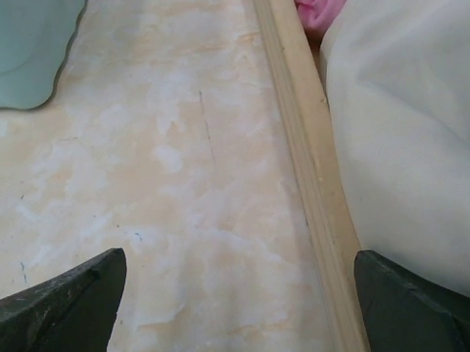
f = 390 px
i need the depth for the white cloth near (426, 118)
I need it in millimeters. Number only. 146
